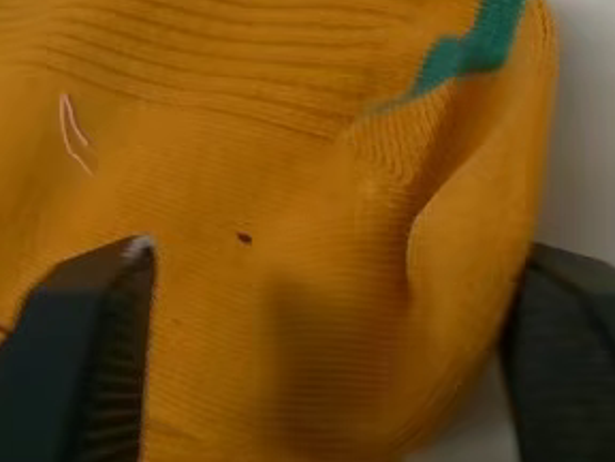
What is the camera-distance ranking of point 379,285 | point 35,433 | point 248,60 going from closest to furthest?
point 35,433, point 379,285, point 248,60

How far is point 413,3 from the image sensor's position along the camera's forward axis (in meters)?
0.120

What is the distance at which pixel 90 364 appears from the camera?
6.8 cm

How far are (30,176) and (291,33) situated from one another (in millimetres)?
50

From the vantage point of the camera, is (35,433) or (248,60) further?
(248,60)

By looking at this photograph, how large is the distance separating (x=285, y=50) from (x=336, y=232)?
34mm

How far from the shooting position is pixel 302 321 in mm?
106

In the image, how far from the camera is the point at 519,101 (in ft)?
0.355

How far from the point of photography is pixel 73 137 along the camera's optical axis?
13.6 cm

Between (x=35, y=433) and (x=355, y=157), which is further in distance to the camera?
(x=355, y=157)

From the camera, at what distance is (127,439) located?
7.7 cm

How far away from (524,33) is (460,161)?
0.074ft

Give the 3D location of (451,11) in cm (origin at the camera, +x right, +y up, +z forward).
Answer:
(2.0, 3.1, 11.7)

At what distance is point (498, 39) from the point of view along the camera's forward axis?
11.2cm

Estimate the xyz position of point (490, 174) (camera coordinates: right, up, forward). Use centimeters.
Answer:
(2.1, 0.7, 9.8)

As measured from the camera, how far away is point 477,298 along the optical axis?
0.091m

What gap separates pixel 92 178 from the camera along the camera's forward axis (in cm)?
13.3

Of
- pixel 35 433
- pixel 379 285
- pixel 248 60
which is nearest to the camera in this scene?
pixel 35 433

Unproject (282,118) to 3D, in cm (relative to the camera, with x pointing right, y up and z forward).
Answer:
(-0.4, 1.7, 12.2)

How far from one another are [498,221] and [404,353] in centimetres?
1.9
